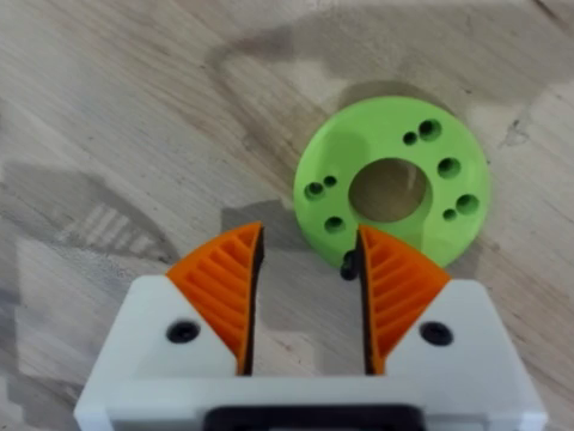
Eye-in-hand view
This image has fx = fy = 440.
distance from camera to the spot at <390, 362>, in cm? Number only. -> 10.7
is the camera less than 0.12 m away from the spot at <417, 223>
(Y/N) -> N
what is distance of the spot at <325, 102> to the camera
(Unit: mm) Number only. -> 204
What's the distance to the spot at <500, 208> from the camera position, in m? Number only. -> 0.211
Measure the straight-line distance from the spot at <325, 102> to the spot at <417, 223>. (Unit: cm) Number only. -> 7.2
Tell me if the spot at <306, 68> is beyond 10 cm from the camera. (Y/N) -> Y
